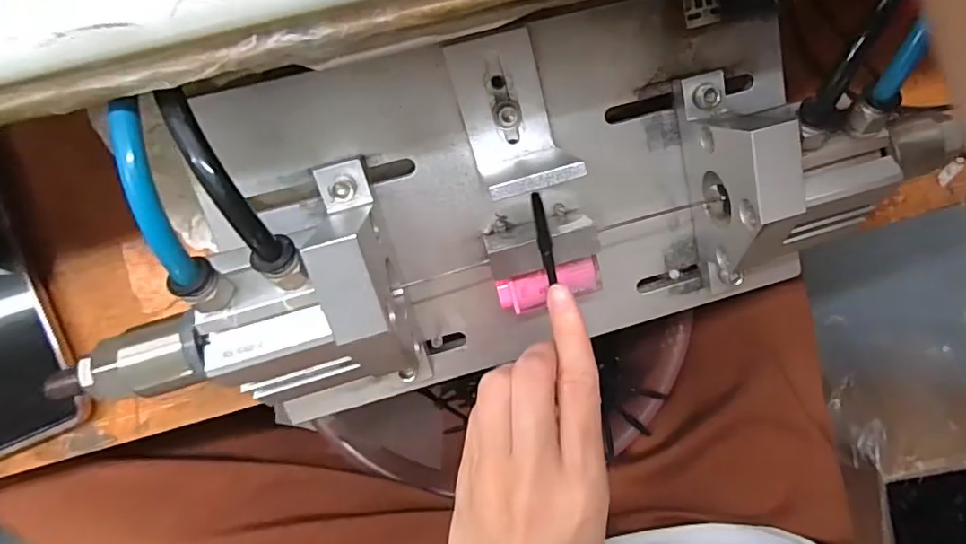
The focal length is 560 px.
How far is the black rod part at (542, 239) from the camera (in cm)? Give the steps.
Endpoints: (533, 192), (554, 284)
True size: about 4.1 cm
Size in pixels = sqrt((554 - 533)^2 + (284 - 192)^2) = 94 px
Depth = focal length * true size / size in pixels = 560 * 4.1 / 94 = 24.4 cm
